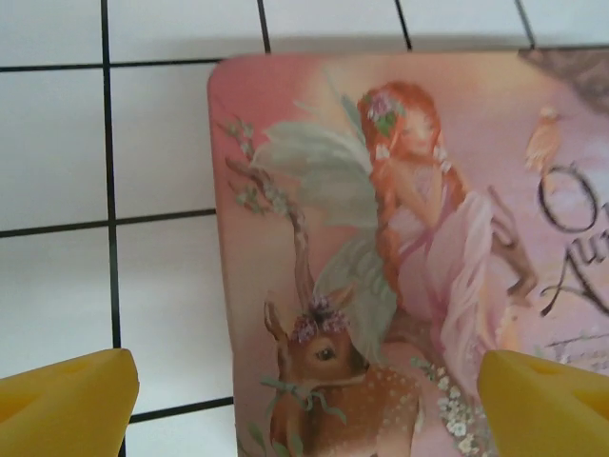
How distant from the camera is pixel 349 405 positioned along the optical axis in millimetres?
115

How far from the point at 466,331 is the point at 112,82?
0.761 ft

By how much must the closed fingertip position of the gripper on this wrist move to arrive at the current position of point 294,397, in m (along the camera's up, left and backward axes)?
(-0.016, 0.004, -0.019)

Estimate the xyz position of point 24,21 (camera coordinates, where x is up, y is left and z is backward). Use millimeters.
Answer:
(127, 169, -227)

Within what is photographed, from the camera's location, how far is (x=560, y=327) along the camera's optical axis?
13.2 centimetres

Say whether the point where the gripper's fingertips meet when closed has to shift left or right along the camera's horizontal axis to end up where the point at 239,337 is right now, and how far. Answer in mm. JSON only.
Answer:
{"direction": "left", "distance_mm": 21}

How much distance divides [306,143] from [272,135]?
0.041ft

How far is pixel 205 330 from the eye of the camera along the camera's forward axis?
0.20m

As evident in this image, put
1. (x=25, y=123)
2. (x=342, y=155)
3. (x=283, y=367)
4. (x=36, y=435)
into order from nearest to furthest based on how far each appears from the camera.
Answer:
(x=36, y=435), (x=283, y=367), (x=342, y=155), (x=25, y=123)

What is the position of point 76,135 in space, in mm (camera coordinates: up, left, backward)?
(54, 129, -213)

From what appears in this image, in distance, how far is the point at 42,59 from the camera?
0.22 metres

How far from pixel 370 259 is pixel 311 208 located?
2.6cm

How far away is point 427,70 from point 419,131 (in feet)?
0.10

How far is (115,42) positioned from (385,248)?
0.710 feet

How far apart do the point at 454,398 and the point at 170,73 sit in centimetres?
22.8

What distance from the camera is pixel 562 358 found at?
12.9 cm

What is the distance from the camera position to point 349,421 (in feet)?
0.37

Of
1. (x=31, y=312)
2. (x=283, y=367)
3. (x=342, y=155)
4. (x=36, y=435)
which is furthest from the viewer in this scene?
(x=31, y=312)

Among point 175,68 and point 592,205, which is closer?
point 592,205

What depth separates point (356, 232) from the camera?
0.13 m

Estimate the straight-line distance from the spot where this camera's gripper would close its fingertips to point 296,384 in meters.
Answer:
0.02

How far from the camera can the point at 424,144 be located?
0.14 metres

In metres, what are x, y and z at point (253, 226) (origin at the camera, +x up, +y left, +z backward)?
(0.001, 0.016, -0.124)

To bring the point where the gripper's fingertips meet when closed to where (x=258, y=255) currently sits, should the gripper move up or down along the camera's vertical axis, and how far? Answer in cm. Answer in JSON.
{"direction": "up", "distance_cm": 2.6}

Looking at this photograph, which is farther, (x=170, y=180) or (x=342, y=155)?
(x=170, y=180)

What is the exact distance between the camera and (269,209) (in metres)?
0.13
